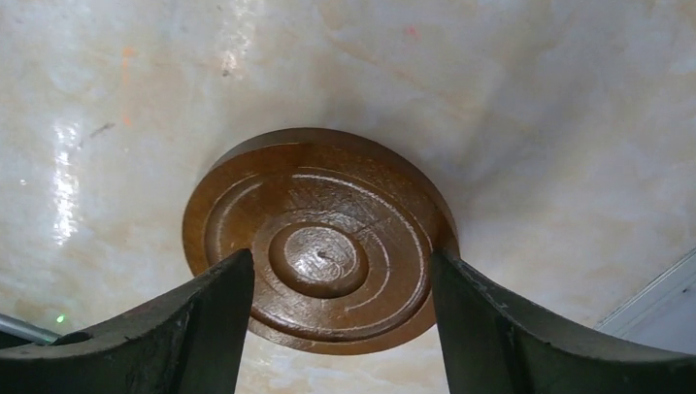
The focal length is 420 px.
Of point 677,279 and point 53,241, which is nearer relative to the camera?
point 677,279

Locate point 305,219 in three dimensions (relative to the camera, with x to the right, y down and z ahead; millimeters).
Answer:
(-15, 8, 153)

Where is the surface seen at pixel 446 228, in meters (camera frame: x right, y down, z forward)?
(0.035, 0.011, 0.149)

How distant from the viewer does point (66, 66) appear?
144 mm

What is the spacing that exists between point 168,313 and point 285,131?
0.076 meters

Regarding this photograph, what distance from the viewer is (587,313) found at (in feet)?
0.570

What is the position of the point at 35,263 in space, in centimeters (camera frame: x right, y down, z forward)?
(-15.3, 3.3, 20.5)

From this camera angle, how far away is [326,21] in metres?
0.124

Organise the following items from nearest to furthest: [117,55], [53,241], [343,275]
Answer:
[117,55]
[343,275]
[53,241]

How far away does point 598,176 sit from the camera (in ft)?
0.455

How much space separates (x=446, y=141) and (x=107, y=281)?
17.5cm

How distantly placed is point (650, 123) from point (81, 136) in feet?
0.647

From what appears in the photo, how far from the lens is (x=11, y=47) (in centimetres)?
14.2

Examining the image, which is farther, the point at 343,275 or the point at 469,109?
the point at 343,275

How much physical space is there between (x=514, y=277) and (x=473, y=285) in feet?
0.239

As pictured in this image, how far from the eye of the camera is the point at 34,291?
0.218m

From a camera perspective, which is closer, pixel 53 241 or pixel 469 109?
pixel 469 109

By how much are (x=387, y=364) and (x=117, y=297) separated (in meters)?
0.140

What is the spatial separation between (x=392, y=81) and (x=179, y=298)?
0.285 ft

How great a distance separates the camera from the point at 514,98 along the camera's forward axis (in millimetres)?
129

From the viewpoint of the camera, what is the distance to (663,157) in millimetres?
132

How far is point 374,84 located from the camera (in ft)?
0.435

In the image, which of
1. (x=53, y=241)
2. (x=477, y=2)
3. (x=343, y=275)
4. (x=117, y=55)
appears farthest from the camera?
(x=53, y=241)
